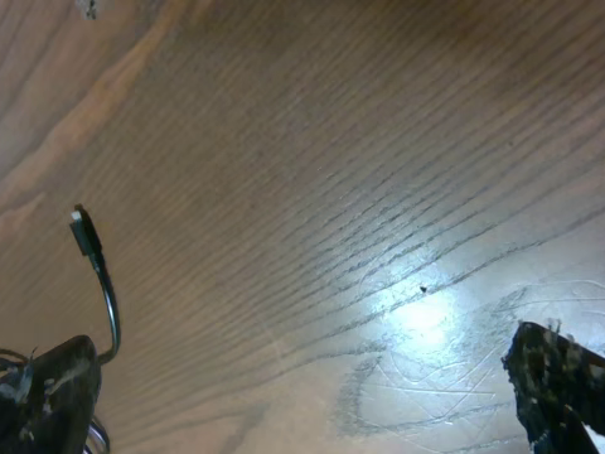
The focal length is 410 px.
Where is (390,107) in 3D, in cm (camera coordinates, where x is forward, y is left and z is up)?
(17.2, -3.7, 5.0)

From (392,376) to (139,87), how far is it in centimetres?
19.6

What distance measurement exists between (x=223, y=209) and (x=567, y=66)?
6.22 inches

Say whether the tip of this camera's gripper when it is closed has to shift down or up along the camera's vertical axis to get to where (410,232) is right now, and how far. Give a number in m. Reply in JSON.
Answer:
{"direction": "up", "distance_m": 0.032}

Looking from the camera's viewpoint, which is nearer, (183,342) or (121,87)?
(121,87)

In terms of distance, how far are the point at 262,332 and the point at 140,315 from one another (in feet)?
0.27

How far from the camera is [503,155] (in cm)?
16.6

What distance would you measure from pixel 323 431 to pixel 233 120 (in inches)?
7.19

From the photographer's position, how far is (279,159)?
0.19 m

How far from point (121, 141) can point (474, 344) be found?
0.20 m

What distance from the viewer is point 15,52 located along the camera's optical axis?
214 millimetres

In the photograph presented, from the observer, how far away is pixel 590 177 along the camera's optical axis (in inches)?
6.27

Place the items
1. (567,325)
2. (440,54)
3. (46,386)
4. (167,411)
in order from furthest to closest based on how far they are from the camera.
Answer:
(167,411), (567,325), (440,54), (46,386)

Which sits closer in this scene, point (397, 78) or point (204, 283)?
point (397, 78)

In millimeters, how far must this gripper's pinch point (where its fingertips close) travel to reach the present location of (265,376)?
155

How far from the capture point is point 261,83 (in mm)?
183

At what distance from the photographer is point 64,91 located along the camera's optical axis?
21.3cm

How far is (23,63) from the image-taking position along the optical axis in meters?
0.21

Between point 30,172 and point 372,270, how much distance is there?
208 millimetres

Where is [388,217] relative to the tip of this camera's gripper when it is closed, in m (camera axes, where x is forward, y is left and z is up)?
(0.092, -0.042, 0.039)

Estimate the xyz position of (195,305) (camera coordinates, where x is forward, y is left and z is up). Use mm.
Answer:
(236, 62, -46)

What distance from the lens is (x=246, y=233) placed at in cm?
21.1

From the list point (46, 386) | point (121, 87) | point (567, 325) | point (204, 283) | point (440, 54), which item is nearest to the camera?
point (46, 386)

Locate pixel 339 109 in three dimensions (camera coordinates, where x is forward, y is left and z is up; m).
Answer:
(0.177, -0.016, 0.051)

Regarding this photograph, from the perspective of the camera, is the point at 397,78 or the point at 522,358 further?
the point at 397,78

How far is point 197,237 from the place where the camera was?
0.724 ft

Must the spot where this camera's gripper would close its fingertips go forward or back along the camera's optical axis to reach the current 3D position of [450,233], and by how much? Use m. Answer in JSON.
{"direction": "forward", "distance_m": 0.087}
